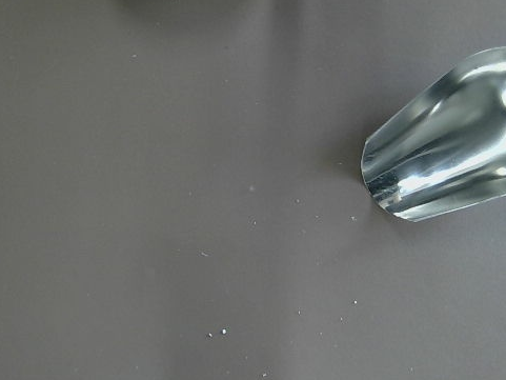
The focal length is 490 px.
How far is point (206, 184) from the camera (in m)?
0.39
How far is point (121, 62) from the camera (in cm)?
40.7
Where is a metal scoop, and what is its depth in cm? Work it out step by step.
Pixel: (496, 125)
Edge pixels: (456, 66), (497, 196)
Apparent span = √((497 - 456)² + (196 - 66)²) = 136 px
Physical span ≈ 9.6 cm
Distance = focal length × physical span / apparent span = 490 × 9.6 / 136 = 34.6 cm
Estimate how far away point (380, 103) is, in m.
0.38
